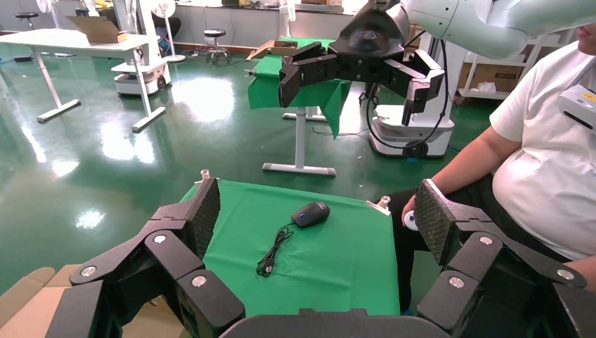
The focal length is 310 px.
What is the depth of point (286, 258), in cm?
71.9
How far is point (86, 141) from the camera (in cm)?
285.5
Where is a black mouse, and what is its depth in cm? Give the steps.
Pixel: (310, 213)
Opposite edges: (292, 221), (329, 207)
Apparent size = √((329 − 292)² + (221 − 207)²) = 40 px
Physical size ≈ 10.6 cm
Depth = focal length × physical size ÷ apparent size = 310 × 10.6 ÷ 40 = 82.2 cm
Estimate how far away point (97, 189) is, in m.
2.300
